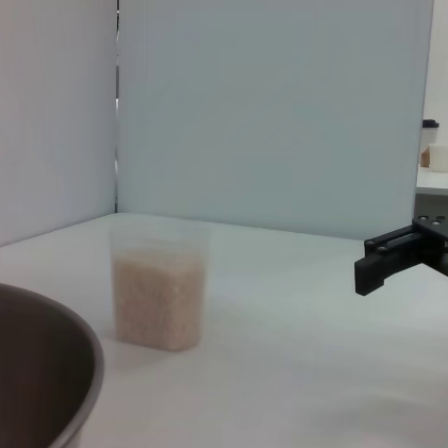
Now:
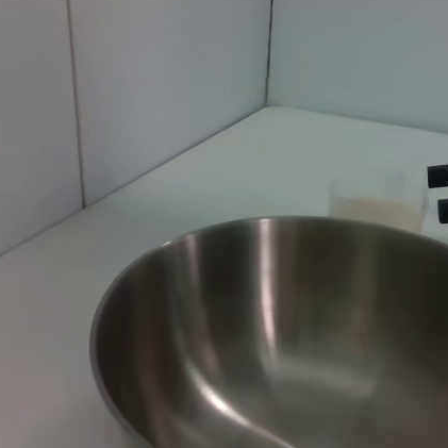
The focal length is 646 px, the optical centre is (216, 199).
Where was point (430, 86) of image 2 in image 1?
[266, 186]
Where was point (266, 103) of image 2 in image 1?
[114, 211]
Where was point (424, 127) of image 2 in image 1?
[265, 226]
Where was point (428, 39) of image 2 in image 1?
[260, 141]
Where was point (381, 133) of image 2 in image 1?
[222, 231]
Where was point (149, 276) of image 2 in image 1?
out of view
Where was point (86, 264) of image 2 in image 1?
out of view
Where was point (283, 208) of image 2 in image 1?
[95, 284]
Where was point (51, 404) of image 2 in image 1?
out of view
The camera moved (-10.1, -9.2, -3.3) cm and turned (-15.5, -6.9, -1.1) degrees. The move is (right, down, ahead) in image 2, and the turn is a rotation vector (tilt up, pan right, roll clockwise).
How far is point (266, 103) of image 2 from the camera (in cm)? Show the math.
In image 1: (114, 211)
Lens distortion: small
Without the rotation = (114, 211) rotated by (15.5, 6.9, 1.1) degrees = (193, 32)
Parallax in x = 193 - 266 = -73 px
Pixels from centre = 193 - 216 = -23 px
Depth = (focal length * move right - pixels from centre * move ahead) / parallax = (646 * (-10.1) - (-23) * (-3.3)) / (-73) = (-6524.6 - 75.9) / (-73) = -6600.5 / (-73) = 90.4 cm
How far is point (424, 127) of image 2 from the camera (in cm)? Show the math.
In image 1: (265, 226)
Lens distortion: small
Without the rotation = (265, 226) rotated by (15.5, 6.9, 1.1) degrees = (348, 49)
Parallax in y = 49 - 127 = -78 px
Pixels from centre = 49 - 199 = -150 px
Depth = (focal length * move down - pixels from centre * move ahead) / parallax = (646 * (-9.2) - (-150) * (-3.3)) / (-78) = (-5943.2 - 495) / (-78) = -6438.2 / (-78) = 82.5 cm
